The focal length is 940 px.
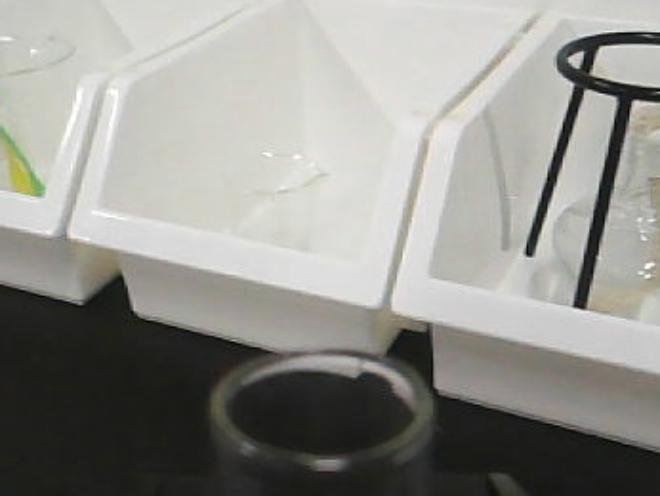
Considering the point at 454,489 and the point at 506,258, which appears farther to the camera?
the point at 506,258

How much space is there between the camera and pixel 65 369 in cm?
43.5

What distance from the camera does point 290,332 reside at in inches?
16.91

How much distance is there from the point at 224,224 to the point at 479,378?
0.190 m

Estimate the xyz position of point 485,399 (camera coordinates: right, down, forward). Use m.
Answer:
(0.067, 0.065, 0.403)

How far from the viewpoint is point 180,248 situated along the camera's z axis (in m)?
0.412

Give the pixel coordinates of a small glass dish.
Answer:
(292,170)

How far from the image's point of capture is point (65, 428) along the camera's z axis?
0.397 metres

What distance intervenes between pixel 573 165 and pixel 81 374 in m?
0.257

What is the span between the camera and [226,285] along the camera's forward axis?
0.428 m

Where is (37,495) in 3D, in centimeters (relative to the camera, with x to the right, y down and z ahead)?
(-11.3, 9.6, 36.3)

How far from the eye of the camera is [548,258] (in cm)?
48.7

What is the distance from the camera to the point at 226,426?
9.0 cm

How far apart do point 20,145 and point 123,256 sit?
137 mm

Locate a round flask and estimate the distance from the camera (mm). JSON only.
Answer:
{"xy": [643, 239], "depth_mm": 415}

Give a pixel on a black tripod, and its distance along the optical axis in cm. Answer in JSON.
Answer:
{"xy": [659, 54], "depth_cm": 44.3}

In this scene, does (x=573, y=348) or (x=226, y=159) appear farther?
(x=226, y=159)

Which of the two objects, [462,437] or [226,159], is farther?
[226,159]

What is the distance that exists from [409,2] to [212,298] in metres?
0.229

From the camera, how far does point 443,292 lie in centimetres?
36.9

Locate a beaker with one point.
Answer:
(18, 56)
